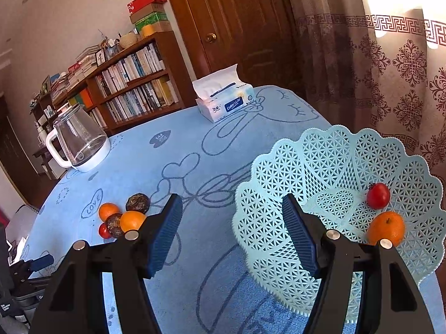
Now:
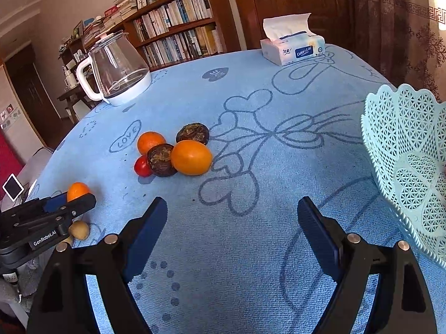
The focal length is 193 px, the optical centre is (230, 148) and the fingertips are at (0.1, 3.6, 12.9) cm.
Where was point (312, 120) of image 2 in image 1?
[228, 179]
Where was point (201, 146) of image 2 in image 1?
[140, 214]
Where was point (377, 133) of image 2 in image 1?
[274, 187]
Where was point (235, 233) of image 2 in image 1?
[164, 279]
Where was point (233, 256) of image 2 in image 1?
[162, 295]
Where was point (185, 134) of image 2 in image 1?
[130, 204]
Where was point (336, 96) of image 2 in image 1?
[255, 149]
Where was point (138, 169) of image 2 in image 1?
[102, 234]
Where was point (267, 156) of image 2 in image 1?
[189, 218]
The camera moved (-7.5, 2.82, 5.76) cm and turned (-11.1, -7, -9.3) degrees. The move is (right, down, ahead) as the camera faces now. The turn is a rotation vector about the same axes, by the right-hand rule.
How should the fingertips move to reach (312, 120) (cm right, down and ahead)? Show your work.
In image 1: (228, 179)
Lens distortion: too large to triangulate
Depth ≈ 22.8 cm
Right of the camera ≈ 10.3 cm
Down from the camera ≈ -3.5 cm
From the fingertips = (right, down, depth) - fingertips = (10.3, -3.5, 22.8) - (0.1, 3.6, 12.9) = (10.2, -7.1, 9.9) cm
Between the fingers? no
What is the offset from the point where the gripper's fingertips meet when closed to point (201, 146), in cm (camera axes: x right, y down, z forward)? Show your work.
In image 1: (140, 214)
Lens distortion: too large to triangulate
Depth ≈ 19.9 cm
Right of the camera = (x - centre x) · depth / focal length = (201 - 230) · 19.9 / 193 = -3.0 cm
Down from the camera = (y - centre y) · depth / focal length = (146 - 148) · 19.9 / 193 = -0.2 cm
From the fingertips = (right, down, depth) - fingertips = (-3.0, -0.2, 19.9) - (0.1, 3.6, 12.9) = (-3.1, -3.8, 7.0) cm
Between the fingers? no
